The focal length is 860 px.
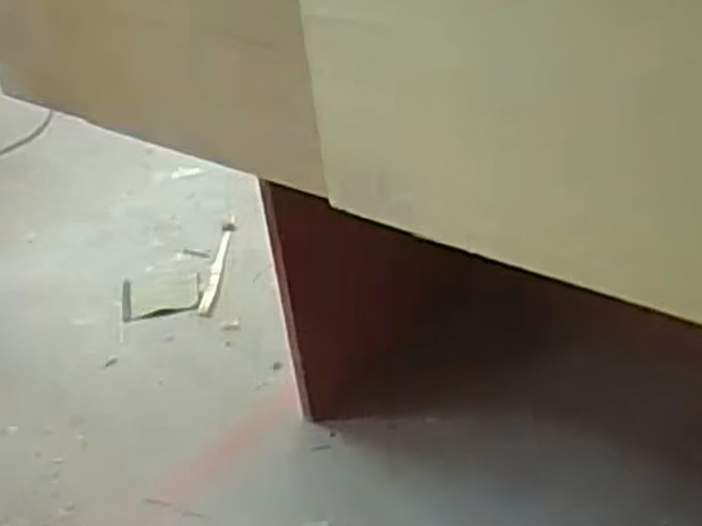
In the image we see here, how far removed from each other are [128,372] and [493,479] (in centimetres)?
54.5

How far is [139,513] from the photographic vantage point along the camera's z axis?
1.02 m

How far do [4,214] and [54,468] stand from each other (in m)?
0.80

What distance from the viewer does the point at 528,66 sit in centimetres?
56.2

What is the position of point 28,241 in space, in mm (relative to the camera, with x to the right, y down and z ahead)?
(-605, -40, 1612)

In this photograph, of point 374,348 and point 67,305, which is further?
point 67,305

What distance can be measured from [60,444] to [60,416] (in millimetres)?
54

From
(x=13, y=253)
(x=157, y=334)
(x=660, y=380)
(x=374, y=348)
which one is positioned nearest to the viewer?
(x=660, y=380)

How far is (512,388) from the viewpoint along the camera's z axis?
42.38 inches

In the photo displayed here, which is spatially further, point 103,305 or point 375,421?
point 103,305

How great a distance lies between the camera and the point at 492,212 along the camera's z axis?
600 mm

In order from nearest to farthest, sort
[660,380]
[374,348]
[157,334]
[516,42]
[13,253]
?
[516,42] → [660,380] → [374,348] → [157,334] → [13,253]

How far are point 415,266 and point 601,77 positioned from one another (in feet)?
2.04

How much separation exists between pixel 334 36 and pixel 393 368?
591 millimetres

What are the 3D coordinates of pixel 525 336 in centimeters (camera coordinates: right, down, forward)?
(21.9, 9.3, 108.5)

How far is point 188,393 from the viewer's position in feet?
3.96

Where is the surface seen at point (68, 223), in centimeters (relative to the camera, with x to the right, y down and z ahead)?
(-54.6, -7.6, 166.0)

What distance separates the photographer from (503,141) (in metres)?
0.58

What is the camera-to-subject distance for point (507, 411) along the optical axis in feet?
3.50

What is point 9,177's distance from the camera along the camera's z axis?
191.8cm

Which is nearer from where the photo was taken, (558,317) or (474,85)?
(474,85)

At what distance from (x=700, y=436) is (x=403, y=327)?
37.7 centimetres

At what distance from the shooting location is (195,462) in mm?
1093
